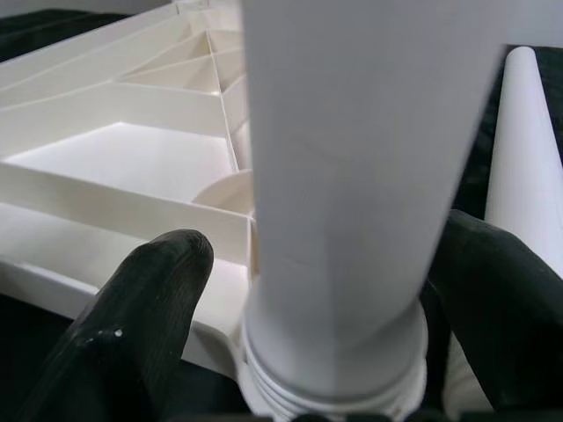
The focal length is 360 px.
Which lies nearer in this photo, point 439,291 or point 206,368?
point 439,291

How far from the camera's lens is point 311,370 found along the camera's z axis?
0.08m

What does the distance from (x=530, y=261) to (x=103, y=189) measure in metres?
0.17

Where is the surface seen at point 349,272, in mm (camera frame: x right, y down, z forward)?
(12, 12, 63)

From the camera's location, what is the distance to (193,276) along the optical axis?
0.08 meters

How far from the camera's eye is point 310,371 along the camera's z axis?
0.08m

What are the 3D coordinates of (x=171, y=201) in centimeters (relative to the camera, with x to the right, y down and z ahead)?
(-4.9, -0.2, 16.0)

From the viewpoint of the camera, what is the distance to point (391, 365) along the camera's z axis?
0.08m

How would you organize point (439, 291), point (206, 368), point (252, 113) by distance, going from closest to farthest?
1. point (252, 113)
2. point (439, 291)
3. point (206, 368)

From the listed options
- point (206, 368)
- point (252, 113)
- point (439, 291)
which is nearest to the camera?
point (252, 113)

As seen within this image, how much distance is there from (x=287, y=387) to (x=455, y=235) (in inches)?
2.01

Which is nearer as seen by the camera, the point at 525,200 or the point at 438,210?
the point at 438,210

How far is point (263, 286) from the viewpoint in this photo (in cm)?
7.9

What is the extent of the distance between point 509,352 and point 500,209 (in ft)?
0.45

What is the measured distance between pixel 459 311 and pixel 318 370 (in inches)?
1.28

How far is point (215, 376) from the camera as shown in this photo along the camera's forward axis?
0.13 metres

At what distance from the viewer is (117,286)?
66mm

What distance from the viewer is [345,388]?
78 millimetres

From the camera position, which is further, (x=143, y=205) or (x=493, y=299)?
(x=143, y=205)

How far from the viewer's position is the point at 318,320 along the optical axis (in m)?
0.07

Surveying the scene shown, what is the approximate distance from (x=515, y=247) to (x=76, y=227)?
0.677 feet

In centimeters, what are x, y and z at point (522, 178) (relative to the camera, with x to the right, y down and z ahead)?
(13.1, -1.6, 19.4)

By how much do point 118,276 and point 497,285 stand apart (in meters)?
0.07
